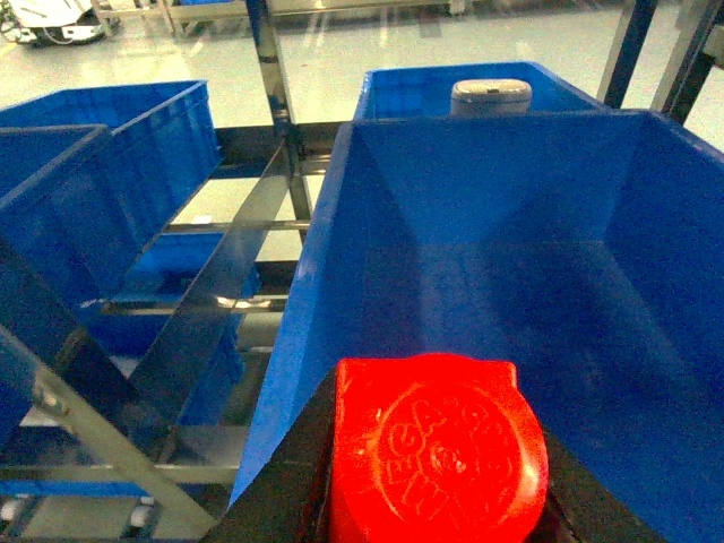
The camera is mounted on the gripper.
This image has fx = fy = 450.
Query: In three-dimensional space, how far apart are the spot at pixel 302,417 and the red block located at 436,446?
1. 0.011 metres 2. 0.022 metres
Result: 2. 0.022 metres
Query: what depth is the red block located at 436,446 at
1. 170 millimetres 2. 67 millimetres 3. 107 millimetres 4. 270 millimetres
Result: 2. 67 millimetres
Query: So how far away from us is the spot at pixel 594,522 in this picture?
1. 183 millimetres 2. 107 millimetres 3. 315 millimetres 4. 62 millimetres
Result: 4. 62 millimetres
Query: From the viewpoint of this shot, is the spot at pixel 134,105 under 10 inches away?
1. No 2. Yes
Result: 1. No
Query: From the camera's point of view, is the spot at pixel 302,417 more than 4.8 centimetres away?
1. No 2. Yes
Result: 2. Yes
